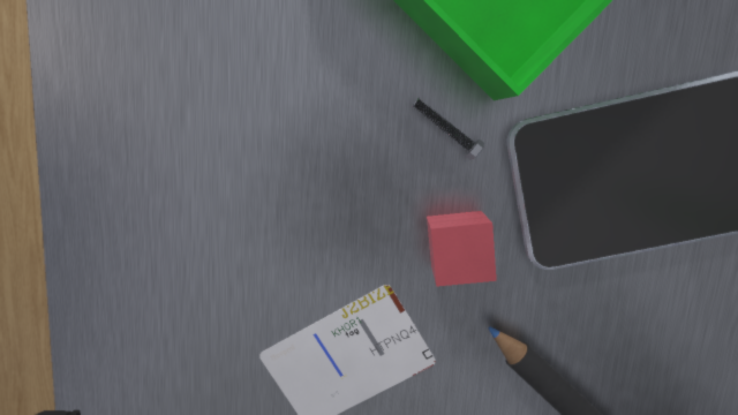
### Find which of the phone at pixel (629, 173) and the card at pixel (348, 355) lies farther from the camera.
the card

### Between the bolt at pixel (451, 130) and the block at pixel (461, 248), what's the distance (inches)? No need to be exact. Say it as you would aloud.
two inches

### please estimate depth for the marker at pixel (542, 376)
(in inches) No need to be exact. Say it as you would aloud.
nine inches

